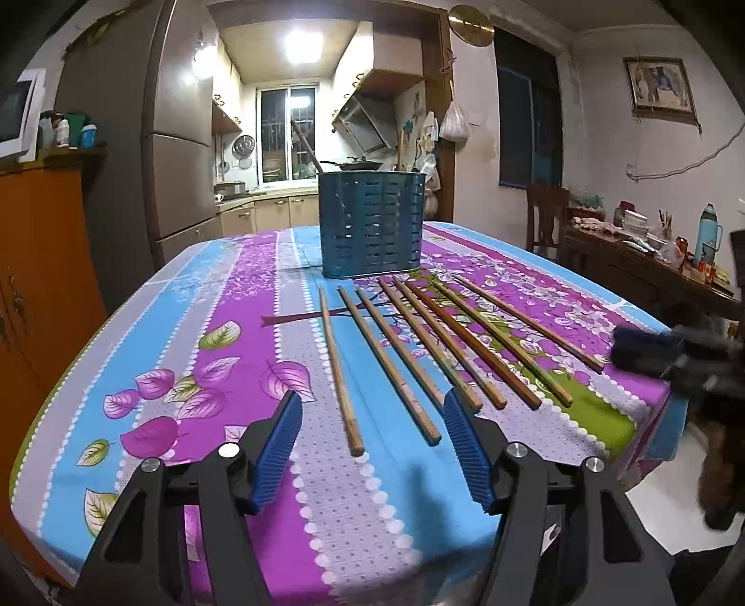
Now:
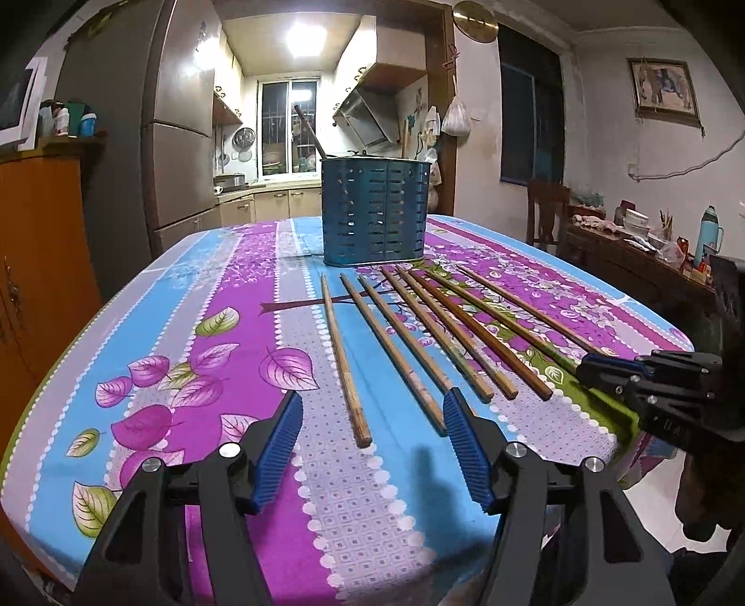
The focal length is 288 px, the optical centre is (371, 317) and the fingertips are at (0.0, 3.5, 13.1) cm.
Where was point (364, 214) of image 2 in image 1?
[361, 227]
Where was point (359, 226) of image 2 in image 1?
[356, 238]
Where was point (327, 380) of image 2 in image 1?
[324, 392]
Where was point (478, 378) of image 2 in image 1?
[468, 389]
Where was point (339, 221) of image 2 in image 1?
[336, 233]
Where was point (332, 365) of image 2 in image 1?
[329, 378]
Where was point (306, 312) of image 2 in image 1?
[305, 325]
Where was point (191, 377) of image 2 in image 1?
[196, 390]
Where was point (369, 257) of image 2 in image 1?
[366, 269]
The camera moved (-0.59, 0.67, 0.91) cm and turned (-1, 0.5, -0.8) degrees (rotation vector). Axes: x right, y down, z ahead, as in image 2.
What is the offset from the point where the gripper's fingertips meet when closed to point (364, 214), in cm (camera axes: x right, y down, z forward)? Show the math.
Match in image 1: (361, 227)
Lens distortion: small
With the camera's turn undone = (361, 227) rotated by (1, -0.5, 0.8) degrees = (360, 221)
Shift in y = 221 - 214 = 7 px, too small to triangulate
Depth ≈ 34.3 cm
Right of the camera ≈ -0.9 cm
Down from the camera ≈ -12.8 cm
From the fingertips = (right, down, depth) - fingertips = (-0.9, -12.8, 34.3) - (0.0, 3.5, 13.1) = (-0.9, -16.3, 21.2) cm
Would closing now pinch that exact spot? no
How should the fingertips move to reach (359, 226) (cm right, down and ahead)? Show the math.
Match in image 1: (356, 238)
Lens distortion: small
With the camera's turn undone = (356, 238) rotated by (1, -0.5, 0.8) degrees = (355, 232)
Shift in y = 232 - 226 = 6 px, too small to triangulate
Depth ≈ 34.9 cm
Right of the camera ≈ -1.4 cm
Down from the camera ≈ -11.4 cm
From the fingertips = (right, down, depth) - fingertips = (-1.4, -11.4, 34.9) - (0.0, 3.5, 13.1) = (-1.4, -14.9, 21.8) cm
Would closing now pinch that exact spot? no
